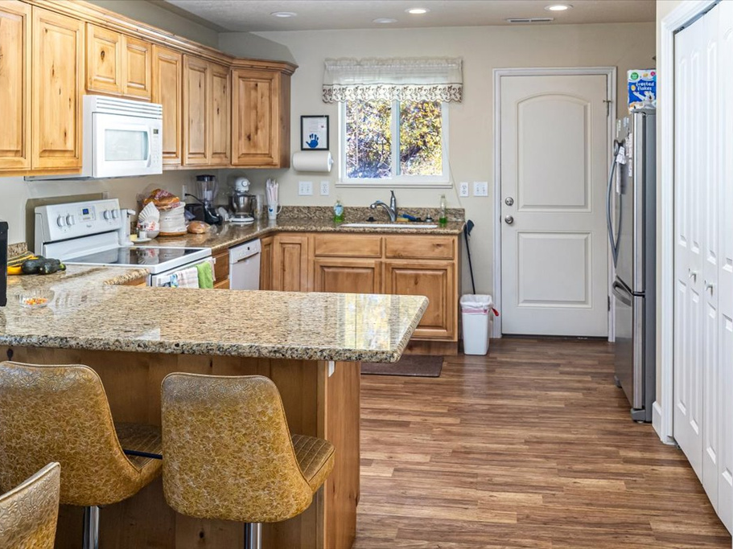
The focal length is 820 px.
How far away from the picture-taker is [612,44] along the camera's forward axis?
5.87m

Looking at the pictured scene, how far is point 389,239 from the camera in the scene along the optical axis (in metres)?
5.64

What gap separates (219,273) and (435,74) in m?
2.39

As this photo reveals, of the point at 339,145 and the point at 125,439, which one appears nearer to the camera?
the point at 125,439

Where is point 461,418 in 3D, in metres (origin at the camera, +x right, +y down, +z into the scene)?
(0.49, 0.74, 4.20)

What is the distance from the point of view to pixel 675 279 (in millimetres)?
3679

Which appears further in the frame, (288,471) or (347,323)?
(347,323)

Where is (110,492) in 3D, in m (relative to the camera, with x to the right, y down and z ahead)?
(-0.62, 0.53, 2.00)

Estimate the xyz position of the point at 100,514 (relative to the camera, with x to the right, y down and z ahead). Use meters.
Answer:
(-0.79, 0.71, 2.43)

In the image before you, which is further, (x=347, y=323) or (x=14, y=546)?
(x=347, y=323)

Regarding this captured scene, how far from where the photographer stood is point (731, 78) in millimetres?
2632

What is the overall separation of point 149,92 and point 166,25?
1.14 meters

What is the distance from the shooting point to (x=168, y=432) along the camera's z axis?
76.6 inches

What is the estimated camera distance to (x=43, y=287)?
3.21 meters

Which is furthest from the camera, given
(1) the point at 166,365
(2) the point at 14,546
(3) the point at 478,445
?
(3) the point at 478,445

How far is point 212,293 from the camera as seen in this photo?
295 cm

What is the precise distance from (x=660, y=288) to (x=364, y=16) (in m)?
2.92

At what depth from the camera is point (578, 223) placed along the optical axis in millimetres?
6037

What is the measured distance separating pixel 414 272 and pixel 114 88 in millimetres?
2364

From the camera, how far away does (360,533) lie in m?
2.88

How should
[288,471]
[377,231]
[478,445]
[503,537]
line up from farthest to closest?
[377,231], [478,445], [503,537], [288,471]

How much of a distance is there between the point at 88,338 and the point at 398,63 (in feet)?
14.4

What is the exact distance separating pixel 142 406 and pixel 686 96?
8.34 feet
